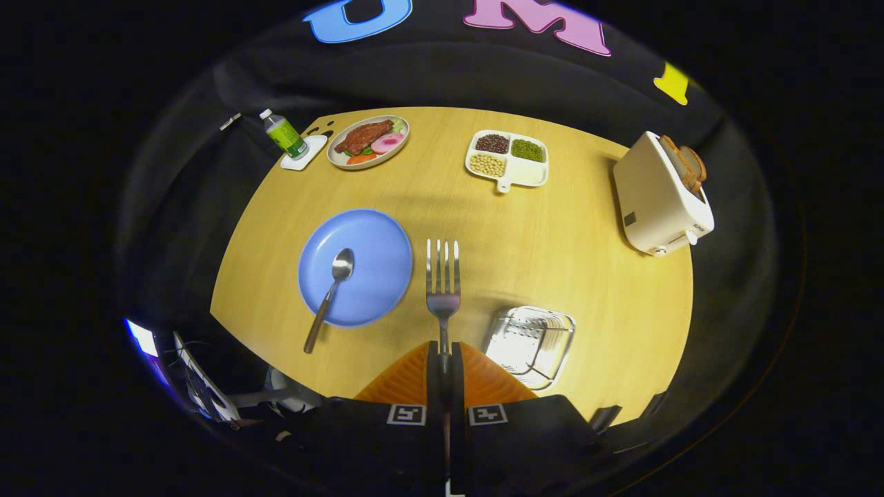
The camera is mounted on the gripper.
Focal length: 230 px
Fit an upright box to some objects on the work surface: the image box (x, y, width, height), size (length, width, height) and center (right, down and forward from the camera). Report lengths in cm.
- blue plate: [298, 209, 114, 118], [21.7, 20.3, 2.1], [-14.9, 3.1, 34.5] cm
- white divided plate: [465, 130, 84, 63], [16.8, 15.9, 1.7], [12.7, -18.9, 40.1] cm
- plate of food: [465, 130, 84, 63], [18.8, 16.2, 2.0], [13.1, -20.9, 40.8] cm

